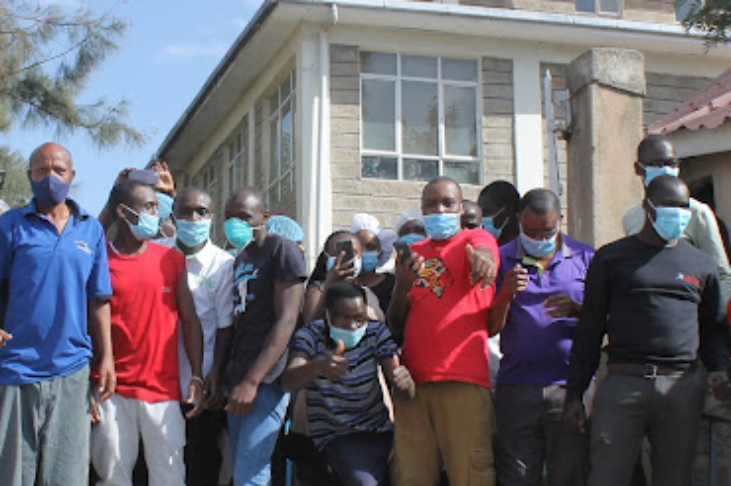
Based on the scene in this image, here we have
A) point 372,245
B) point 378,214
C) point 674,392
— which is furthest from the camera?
point 378,214

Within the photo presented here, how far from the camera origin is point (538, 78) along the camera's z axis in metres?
18.3

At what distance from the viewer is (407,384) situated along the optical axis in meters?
5.65

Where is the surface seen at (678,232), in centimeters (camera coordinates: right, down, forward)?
(140, -5, 561)

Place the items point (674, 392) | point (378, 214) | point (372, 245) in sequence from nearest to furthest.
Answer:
point (674, 392)
point (372, 245)
point (378, 214)

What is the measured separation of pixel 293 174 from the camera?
693 inches

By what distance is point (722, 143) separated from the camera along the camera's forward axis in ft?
23.7

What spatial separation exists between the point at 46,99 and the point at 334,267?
11.4m

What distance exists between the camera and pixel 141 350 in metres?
5.58

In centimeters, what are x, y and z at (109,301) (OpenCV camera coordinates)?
(-119, 27, 552)

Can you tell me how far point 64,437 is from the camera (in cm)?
521

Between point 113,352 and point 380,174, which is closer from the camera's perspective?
point 113,352

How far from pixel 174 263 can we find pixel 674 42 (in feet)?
45.7

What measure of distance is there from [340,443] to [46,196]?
6.05 feet

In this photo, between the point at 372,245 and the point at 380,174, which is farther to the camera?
the point at 380,174

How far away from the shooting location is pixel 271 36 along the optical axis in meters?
17.5

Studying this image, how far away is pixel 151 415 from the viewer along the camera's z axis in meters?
5.52

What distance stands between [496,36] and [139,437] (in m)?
13.2

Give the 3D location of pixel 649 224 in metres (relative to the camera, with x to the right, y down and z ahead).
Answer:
(1.30, -0.08, 5.73)

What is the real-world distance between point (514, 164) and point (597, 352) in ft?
40.7

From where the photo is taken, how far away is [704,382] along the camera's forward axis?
5648 mm

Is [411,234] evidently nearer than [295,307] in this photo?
No

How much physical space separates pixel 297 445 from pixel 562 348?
1462mm
